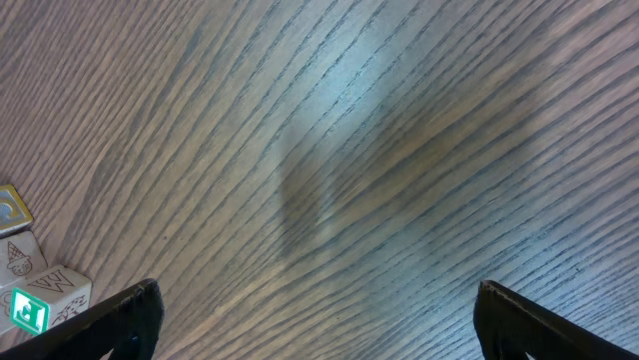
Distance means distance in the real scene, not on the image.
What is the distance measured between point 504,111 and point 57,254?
30.2 cm

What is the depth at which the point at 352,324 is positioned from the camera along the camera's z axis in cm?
19.0

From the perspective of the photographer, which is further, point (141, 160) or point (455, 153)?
point (141, 160)

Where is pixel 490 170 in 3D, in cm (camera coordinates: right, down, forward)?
(8.4, -0.4, 15.5)

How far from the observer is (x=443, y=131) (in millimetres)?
156

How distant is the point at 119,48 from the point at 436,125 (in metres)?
0.184

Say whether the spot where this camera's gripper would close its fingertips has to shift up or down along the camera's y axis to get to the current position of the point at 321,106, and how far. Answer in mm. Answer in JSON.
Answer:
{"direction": "up", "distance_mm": 72}

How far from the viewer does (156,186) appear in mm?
202

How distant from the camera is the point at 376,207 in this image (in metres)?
0.172

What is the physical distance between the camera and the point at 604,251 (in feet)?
0.496

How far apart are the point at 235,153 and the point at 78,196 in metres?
0.124

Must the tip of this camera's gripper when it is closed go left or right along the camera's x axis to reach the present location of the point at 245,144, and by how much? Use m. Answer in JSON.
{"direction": "left", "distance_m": 0.040}

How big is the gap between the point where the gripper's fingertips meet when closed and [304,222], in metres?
0.089

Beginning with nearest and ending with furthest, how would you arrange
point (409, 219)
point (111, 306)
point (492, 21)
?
point (111, 306) < point (492, 21) < point (409, 219)

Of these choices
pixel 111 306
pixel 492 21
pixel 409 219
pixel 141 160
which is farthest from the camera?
pixel 141 160

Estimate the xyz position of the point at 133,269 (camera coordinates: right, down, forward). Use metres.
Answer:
(-0.125, 0.062, 0.220)

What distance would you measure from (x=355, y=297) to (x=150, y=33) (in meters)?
0.190

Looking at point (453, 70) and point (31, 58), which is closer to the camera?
point (453, 70)

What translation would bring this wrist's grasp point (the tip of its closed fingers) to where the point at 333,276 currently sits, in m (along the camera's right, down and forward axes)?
(0.010, 0.021, 0.091)

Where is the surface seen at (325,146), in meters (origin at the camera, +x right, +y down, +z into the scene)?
(0.005, -0.017, 0.171)

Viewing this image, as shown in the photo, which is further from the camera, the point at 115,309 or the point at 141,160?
the point at 141,160

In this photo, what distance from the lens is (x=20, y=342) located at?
26.5 centimetres

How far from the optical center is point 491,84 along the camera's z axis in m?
0.147

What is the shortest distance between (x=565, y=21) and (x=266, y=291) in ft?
0.665

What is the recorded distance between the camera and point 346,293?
0.611 ft

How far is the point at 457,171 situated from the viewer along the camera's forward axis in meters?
0.158
